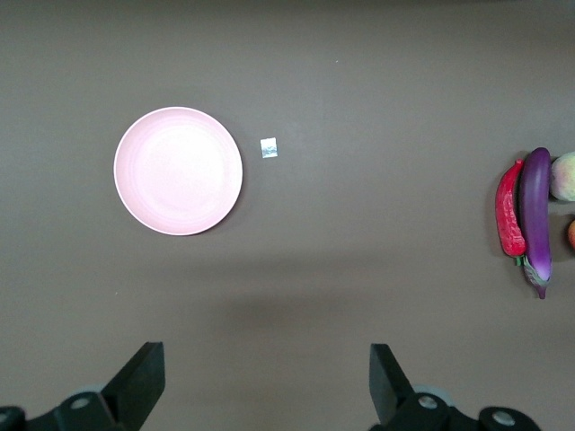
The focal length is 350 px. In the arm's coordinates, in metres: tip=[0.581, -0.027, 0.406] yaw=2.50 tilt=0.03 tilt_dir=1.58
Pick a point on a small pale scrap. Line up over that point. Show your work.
Small pale scrap: at (268, 144)
Where the gripper would land: (279, 229)
Error right in the image ≈ -0.016 m
Error up in the image ≈ 0.139 m
Image right, in the arm's axes = (cos(yaw), sin(yaw)) = (cos(2.50), sin(2.50)) = (-0.801, 0.598)
Image up, in the arm's axes = (-sin(yaw), cos(yaw)) = (-0.598, -0.801)
Move = error right × image right + error up × image up = -0.016 × (-0.801, 0.598) + 0.139 × (-0.598, -0.801) = (-0.070, -0.121) m
Goal = tip + move = (0.581, -0.027) + (-0.070, -0.121) = (0.511, -0.148) m
Length of the move = √((-0.070)² + (-0.121)²) = 0.140 m
Lined up before the move (within 0.02 m)? 0.140 ≥ 0.02, so no
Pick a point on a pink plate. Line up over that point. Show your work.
Pink plate: at (178, 172)
Where the gripper would land: (279, 229)
Error right in the image ≈ -0.160 m
Error up in the image ≈ 0.096 m
Image right, in the arm's axes = (cos(yaw), sin(yaw)) = (cos(2.50), sin(2.50)) = (-0.801, 0.598)
Image up, in the arm's axes = (-sin(yaw), cos(yaw)) = (-0.598, -0.801)
Move = error right × image right + error up × image up = -0.160 × (-0.801, 0.598) + 0.096 × (-0.598, -0.801) = (0.071, -0.173) m
Goal = tip + move = (0.581, -0.027) + (0.071, -0.173) = (0.652, -0.200) m
Length of the move = √(0.071² + (-0.173)²) = 0.187 m
Lined up before the move (within 0.02 m)? 0.187 ≥ 0.02, so no
